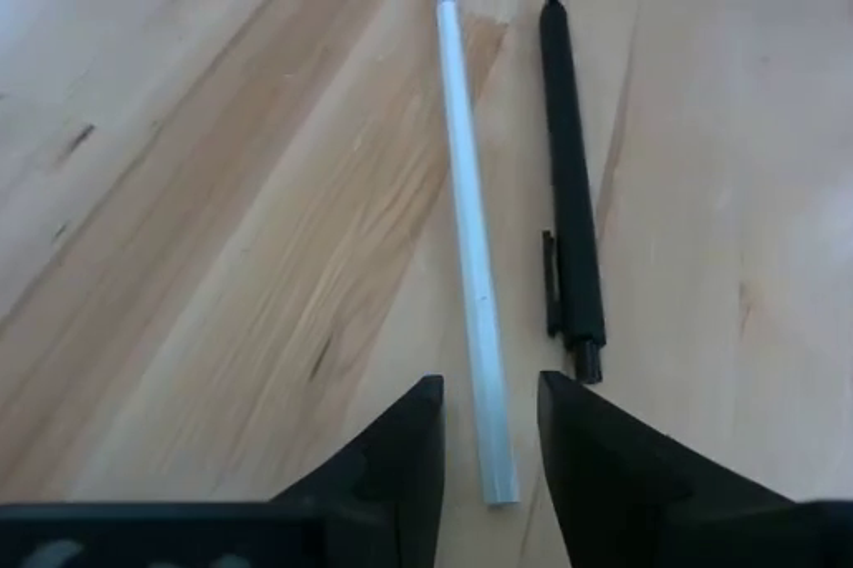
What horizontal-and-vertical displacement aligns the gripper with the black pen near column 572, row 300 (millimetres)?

22 mm right / 11 mm up.

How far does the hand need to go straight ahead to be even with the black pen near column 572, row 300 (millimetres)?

About 27 mm.

